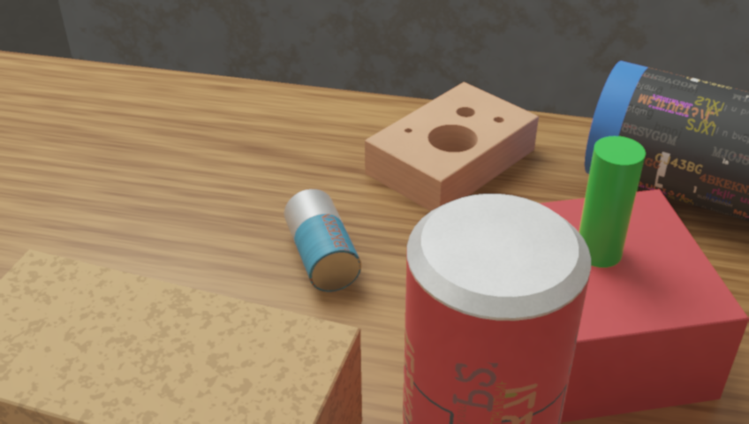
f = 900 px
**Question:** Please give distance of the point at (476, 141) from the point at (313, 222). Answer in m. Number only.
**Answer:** 0.116

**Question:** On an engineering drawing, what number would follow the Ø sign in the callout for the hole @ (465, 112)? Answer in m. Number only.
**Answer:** 0.011

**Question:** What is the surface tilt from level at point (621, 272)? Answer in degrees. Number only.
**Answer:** 0

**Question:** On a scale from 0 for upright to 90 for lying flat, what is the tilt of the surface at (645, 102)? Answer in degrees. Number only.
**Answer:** 57

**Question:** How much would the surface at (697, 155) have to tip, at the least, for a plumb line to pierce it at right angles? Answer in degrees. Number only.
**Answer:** 70

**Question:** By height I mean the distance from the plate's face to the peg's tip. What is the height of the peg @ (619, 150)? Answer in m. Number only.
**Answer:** 0.053

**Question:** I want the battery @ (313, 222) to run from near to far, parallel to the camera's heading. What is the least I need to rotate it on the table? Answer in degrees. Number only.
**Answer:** 18

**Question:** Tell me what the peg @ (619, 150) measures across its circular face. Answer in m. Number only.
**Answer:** 0.019

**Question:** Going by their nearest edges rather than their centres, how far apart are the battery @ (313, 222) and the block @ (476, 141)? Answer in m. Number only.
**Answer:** 0.044

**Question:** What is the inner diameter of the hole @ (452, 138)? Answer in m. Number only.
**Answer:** 0.028

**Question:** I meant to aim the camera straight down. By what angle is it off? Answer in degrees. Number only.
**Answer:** 51

